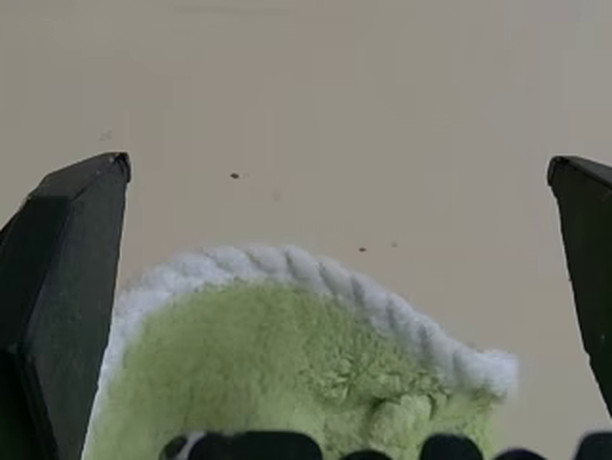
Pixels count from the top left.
Prompt: the depth at the surface at [358, 103]? A rough figure will do.
Response: 37 cm.

Prompt: Depth reading at the surface at [61, 202]? A rough figure will do.
Response: 10 cm.

Prompt: Between the surface at [365, 276] and the surface at [411, 343], which is further from where the shot was taken?
Response: The surface at [365, 276].

